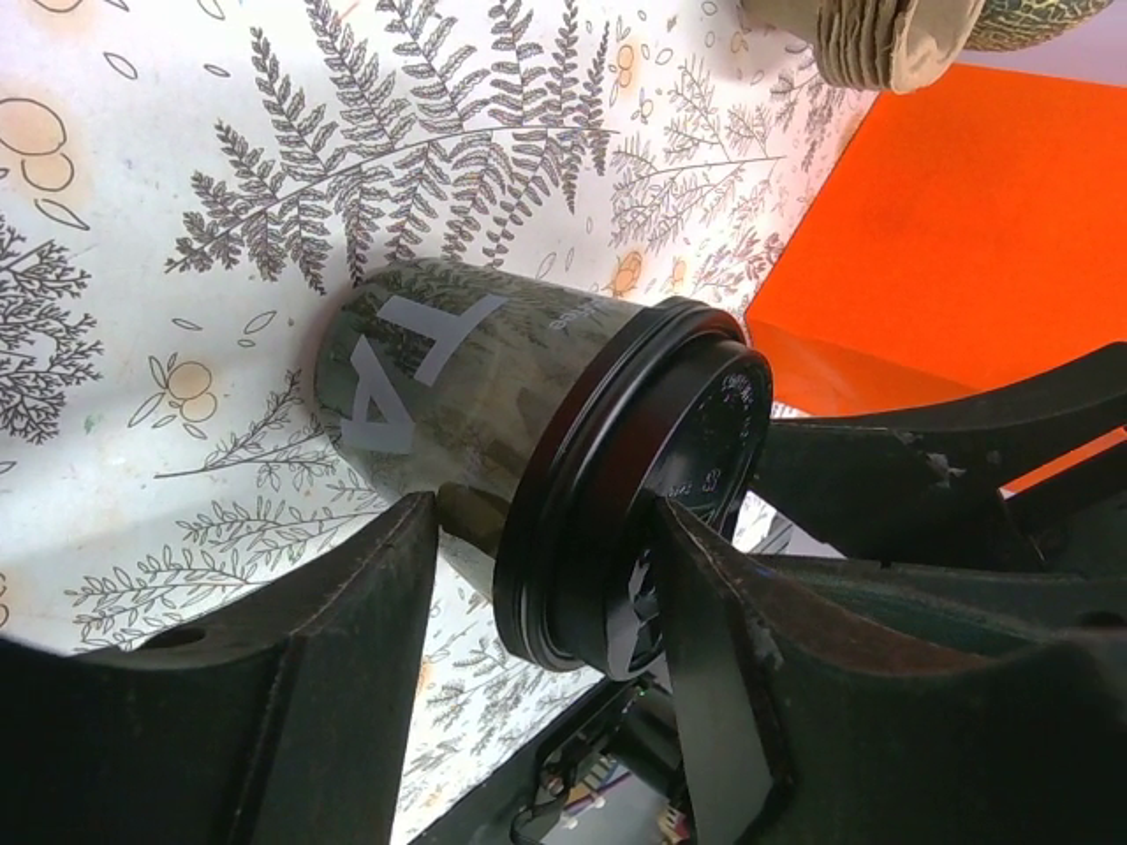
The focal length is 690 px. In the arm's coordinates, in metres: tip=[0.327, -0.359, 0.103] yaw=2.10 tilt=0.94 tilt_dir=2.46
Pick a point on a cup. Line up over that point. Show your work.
Cup: pixel (550, 405)
Going straight down, the gripper lands at: (346, 409)
Gap right in the image ≈ 0.002 m
Gap up in the image ≈ 0.027 m
Image right, in the arm's axes = (cos(yaw), sin(yaw)) = (cos(2.10), sin(2.10)) = (-0.505, 0.863)
Image up, in the arm's axes = (-sin(yaw), cos(yaw)) = (-0.863, -0.505)
Move = gap right × image right + gap up × image up = 0.002 × (-0.505, 0.863) + 0.027 × (-0.863, -0.505) = (-0.024, -0.012) m
New position = tip + move = (0.327, -0.359) + (-0.024, -0.012) = (0.303, -0.371) m
Length of the move = √((-0.024)² + (-0.012)²) = 0.027 m
Lined up already (within 0.02 m)? 0.027 ≥ 0.02, so no
